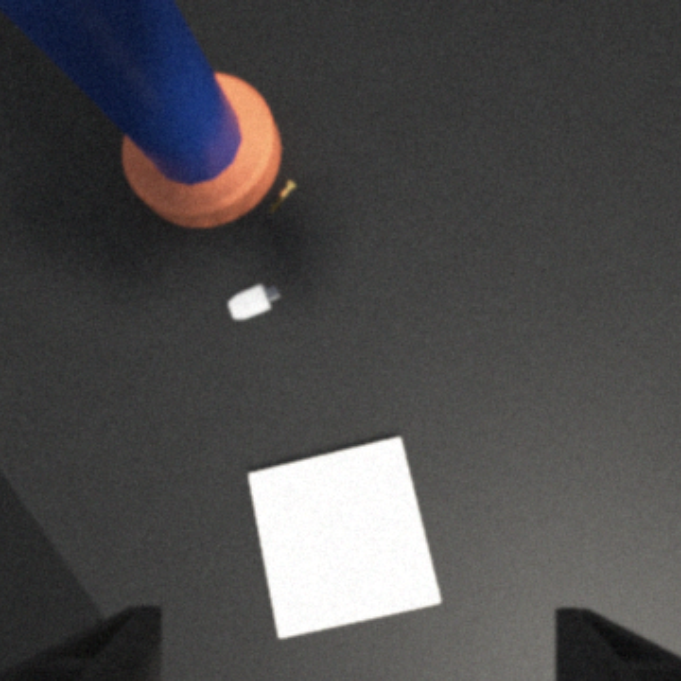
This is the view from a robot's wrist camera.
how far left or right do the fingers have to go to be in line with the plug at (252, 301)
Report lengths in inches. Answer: 2.3in left
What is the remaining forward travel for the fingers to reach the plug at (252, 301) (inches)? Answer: 10.2in
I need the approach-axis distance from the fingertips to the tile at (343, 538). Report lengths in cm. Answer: 22.7cm
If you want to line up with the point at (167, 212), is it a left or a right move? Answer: left
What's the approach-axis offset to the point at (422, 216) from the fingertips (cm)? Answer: 26.5cm
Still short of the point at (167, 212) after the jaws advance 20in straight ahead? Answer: no
